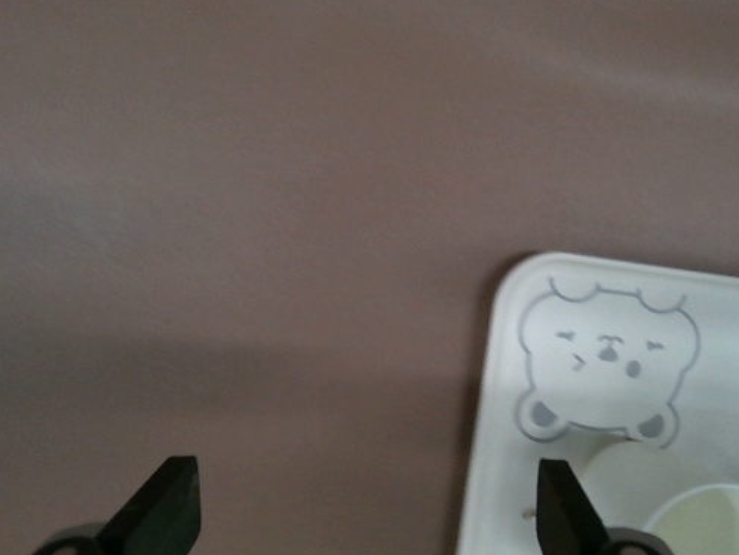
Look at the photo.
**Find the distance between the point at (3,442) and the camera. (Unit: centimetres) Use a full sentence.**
The point at (3,442) has a depth from the camera of 30.5 centimetres.

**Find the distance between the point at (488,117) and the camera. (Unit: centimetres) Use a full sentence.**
The point at (488,117) has a depth from the camera of 30.2 centimetres.

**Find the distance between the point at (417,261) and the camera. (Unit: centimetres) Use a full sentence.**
The point at (417,261) has a depth from the camera of 30.5 centimetres.

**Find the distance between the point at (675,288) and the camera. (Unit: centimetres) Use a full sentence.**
The point at (675,288) has a depth from the camera of 30.5 centimetres.

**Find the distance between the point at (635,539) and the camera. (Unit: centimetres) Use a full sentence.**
The point at (635,539) has a depth from the camera of 12.0 centimetres.

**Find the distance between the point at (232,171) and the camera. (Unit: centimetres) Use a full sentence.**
The point at (232,171) has a depth from the camera of 30.0 centimetres.

